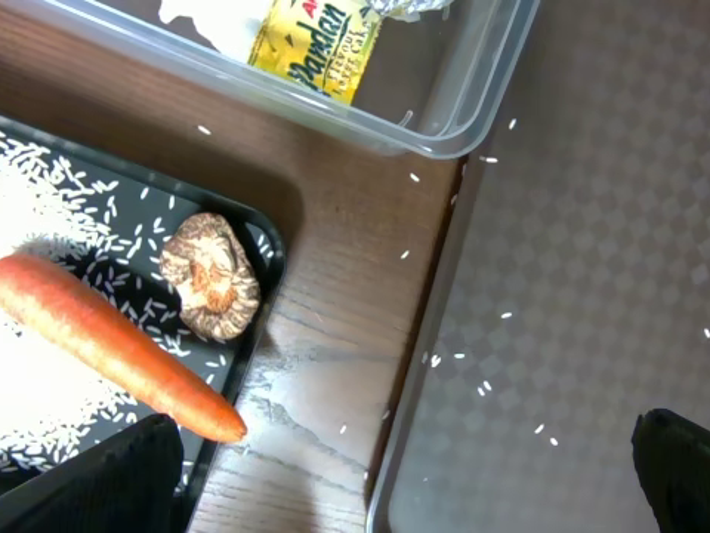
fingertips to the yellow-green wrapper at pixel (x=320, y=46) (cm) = 4.4 left, 6.6 up, 19.1 forward
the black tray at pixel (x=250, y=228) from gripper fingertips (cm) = 18.7
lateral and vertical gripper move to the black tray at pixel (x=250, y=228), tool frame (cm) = 8.3 left, 2.1 down
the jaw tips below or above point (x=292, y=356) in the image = below
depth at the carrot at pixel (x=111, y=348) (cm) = 20.8
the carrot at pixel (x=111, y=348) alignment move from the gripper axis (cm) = 12.9 left, 5.1 down
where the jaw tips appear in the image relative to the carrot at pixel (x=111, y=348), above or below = below
